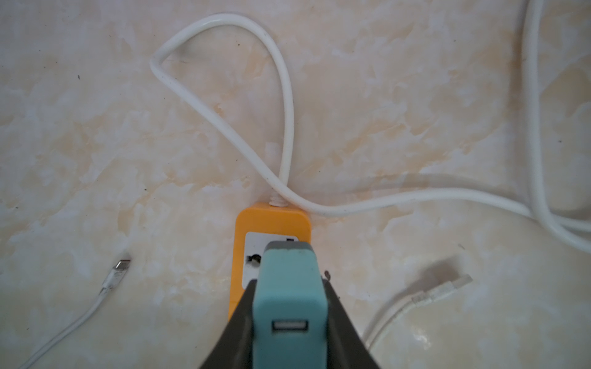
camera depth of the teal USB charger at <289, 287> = 7.4 centimeters
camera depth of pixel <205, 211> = 16.5 centimeters
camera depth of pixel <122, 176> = 17.3 centimeters
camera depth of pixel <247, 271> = 13.7 centimeters
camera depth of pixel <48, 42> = 18.5 centimeters
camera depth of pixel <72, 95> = 18.1 centimeters
